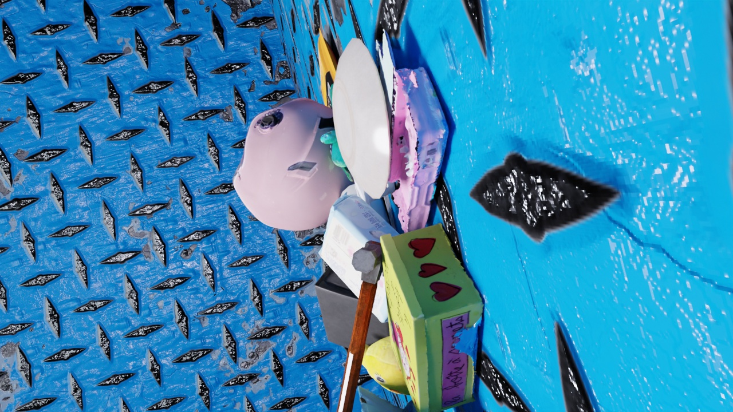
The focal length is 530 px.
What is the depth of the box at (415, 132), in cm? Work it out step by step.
Endpoints: (384, 30), (405, 232)
Actual size: about 22.1 cm
Apparent size = sqrt((405 - 384)^2 + (232 - 30)^2) = 203 px
Depth = focal length * actual size / apparent size = 530 * 22.1 / 203 = 57.7 cm
